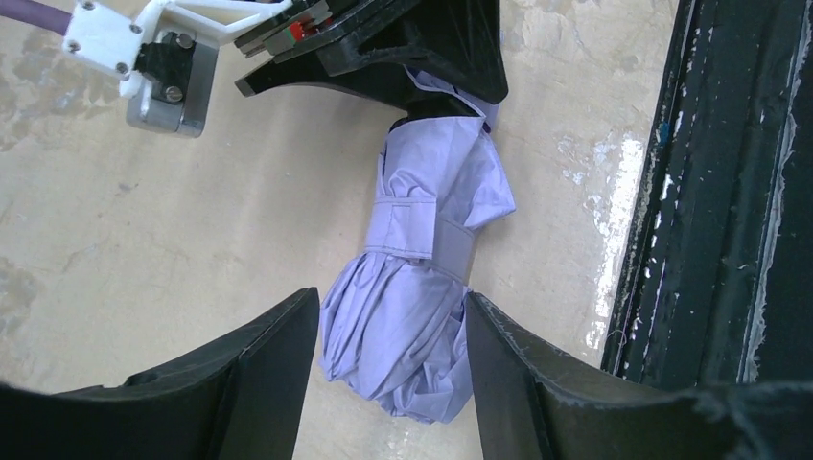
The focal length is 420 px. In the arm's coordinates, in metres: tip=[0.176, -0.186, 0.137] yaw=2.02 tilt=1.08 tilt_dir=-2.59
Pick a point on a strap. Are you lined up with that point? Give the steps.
Strap: pixel (422, 228)
Where the gripper would land if it went straight down: (420, 309)
Error right in the image ≈ 0.002 m
Error up in the image ≈ 0.041 m
Image right, in the arm's axes = (cos(yaw), sin(yaw)) = (cos(2.02), sin(2.02)) = (-0.434, 0.901)
Image up, in the arm's axes = (-sin(yaw), cos(yaw)) = (-0.901, -0.434)
Move = error right × image right + error up × image up = 0.002 × (-0.434, 0.901) + 0.041 × (-0.901, -0.434) = (-0.038, -0.016) m
New position = tip + move = (0.176, -0.186) + (-0.038, -0.016) = (0.138, -0.202) m
Length of the move = √((-0.038)² + (-0.016)²) = 0.041 m
Lined up (within 0.02 m)? 0.041 ≥ 0.02, so no
